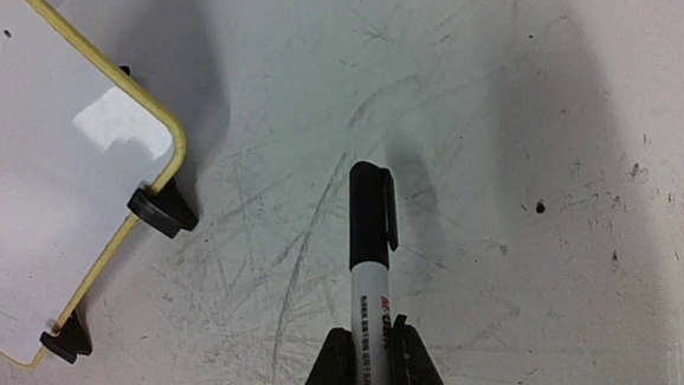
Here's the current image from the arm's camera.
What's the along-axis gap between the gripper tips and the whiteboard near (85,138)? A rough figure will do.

9 centimeters.

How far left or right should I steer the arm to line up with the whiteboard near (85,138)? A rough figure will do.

14 centimeters to the left.

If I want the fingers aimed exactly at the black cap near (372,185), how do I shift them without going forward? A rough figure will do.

0 centimeters to the left, 2 centimeters up.

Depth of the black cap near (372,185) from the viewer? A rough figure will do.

13 centimeters.

